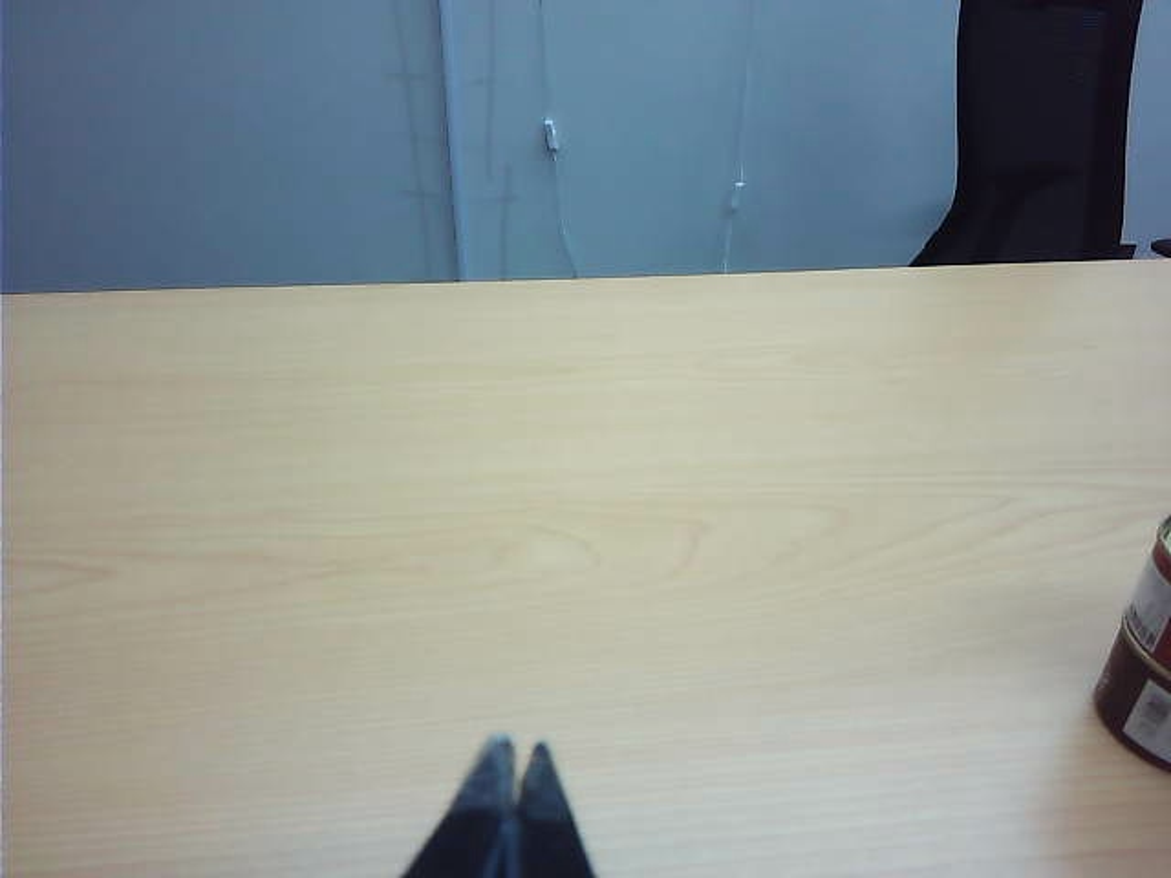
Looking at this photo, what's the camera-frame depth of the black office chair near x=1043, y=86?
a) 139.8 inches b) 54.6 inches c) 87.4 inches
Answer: b
